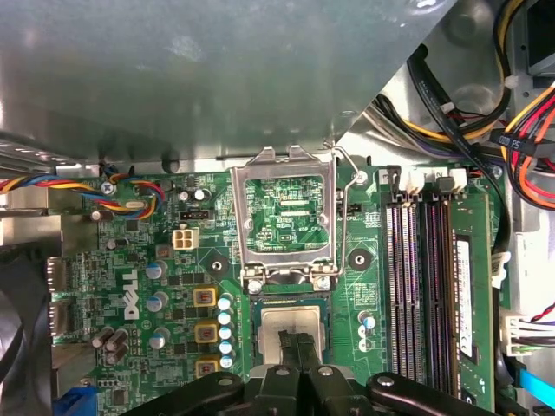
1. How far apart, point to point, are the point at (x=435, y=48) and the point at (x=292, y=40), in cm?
16.8 centimetres
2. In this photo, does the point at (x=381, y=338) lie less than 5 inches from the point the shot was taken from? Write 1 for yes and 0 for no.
0
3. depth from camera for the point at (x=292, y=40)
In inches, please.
2.6 inches
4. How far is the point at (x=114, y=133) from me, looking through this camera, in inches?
5.0 inches
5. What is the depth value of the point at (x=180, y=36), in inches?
2.4 inches
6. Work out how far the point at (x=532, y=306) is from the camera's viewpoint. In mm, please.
197 millimetres
